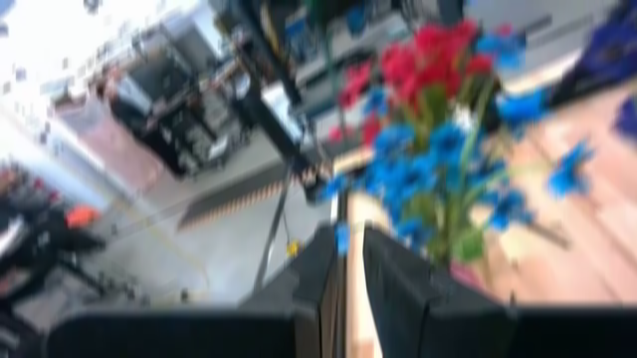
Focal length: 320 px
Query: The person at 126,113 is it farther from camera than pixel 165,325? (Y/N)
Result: Y
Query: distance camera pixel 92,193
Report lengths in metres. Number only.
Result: 4.79
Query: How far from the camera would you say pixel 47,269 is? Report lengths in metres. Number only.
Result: 2.55
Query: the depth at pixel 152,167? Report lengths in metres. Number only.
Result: 5.39
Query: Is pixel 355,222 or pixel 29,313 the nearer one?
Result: pixel 355,222
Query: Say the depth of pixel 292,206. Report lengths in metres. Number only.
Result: 2.60
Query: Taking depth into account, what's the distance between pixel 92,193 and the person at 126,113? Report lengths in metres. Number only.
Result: 1.86
